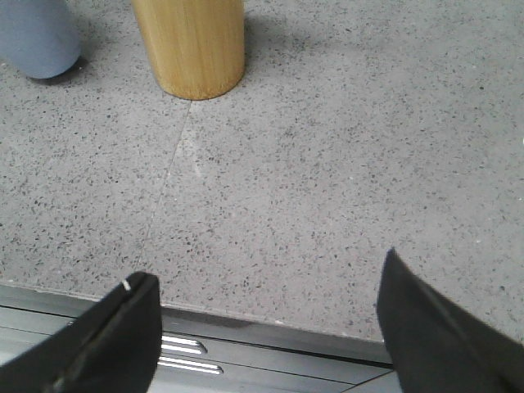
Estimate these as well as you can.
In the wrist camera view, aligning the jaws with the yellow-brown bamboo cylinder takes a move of 50 mm left and 70 mm up.
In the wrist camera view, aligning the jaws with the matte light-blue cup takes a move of 167 mm left and 71 mm up.
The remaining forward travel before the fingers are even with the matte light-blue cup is 220 mm.
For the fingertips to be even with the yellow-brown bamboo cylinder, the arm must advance 202 mm.
